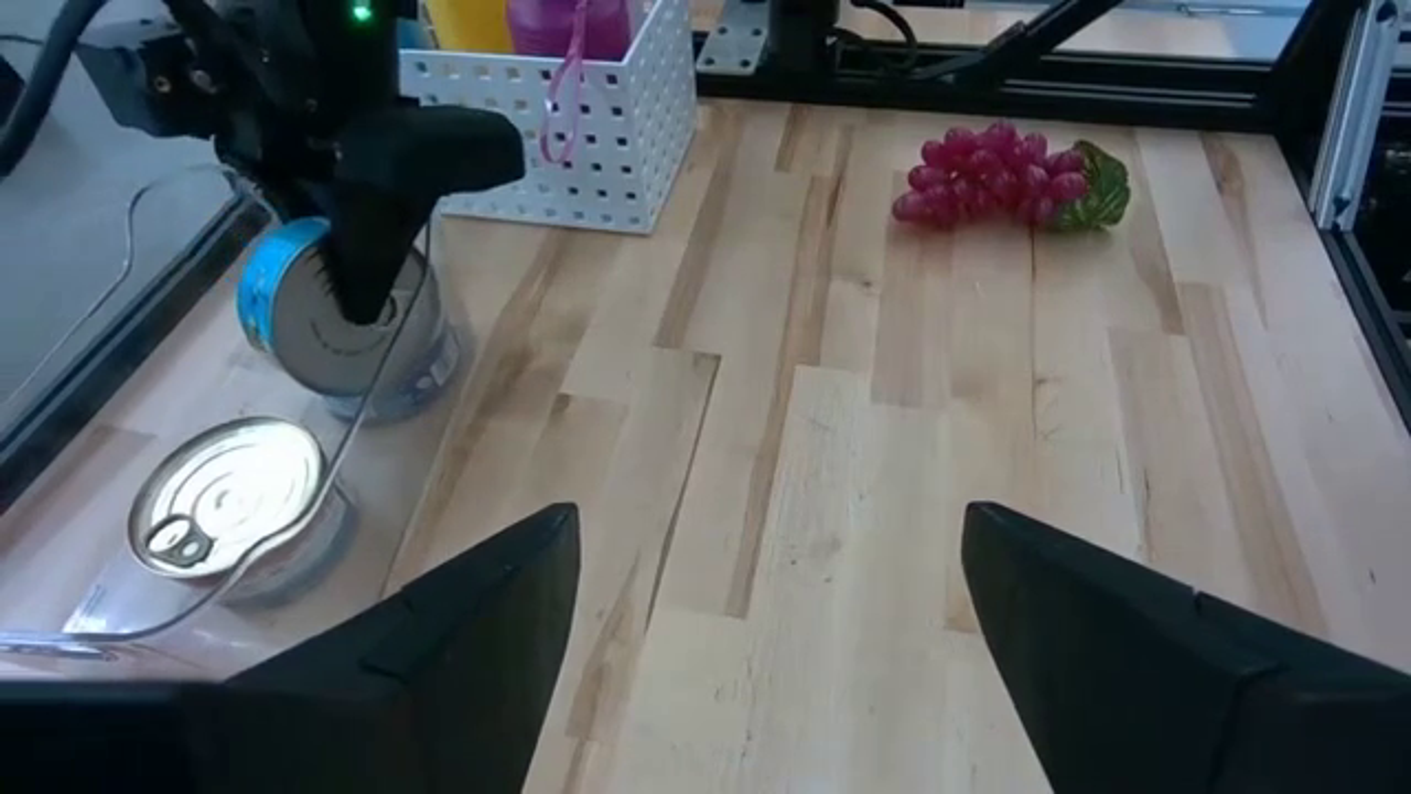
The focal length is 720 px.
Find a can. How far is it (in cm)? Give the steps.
Location: (232, 497)
Opposite edges: (188, 444), (291, 598)
Apparent size = √((291 − 188)² + (598 − 444)²) = 185 px
True size ≈ 9.2 cm
Distance from the camera = focal length × true size ÷ apparent size = 720 × 9.2 ÷ 185 = 35.8 cm
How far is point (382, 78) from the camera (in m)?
0.301
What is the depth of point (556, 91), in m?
0.415
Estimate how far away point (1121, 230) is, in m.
0.473
